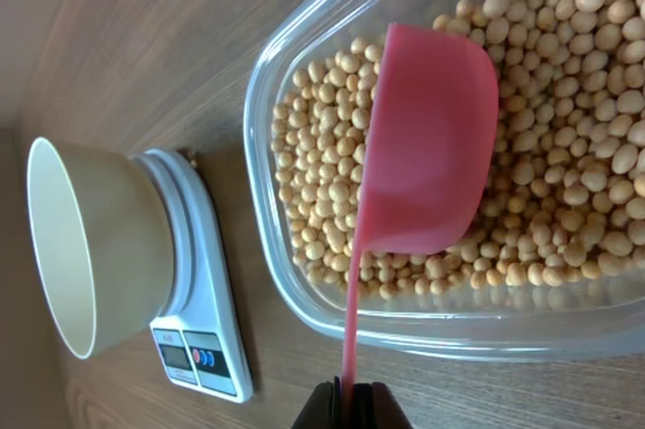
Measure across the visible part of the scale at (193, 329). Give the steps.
True span ≈ 21.3 cm
Edge pixels: (155, 150), (209, 394)
Span in pixels = √((209 − 155)² + (394 − 150)²) = 250 px
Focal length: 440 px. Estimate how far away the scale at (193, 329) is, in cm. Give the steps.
Depth = focal length × true span / span in pixels = 440 × 21.3 / 250 = 37.5 cm
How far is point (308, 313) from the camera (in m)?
0.169
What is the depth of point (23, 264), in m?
0.942
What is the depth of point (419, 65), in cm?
11.8
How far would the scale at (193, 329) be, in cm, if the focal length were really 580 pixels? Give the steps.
Depth = focal length × true span / span in pixels = 580 × 21.3 / 250 = 49.4 cm
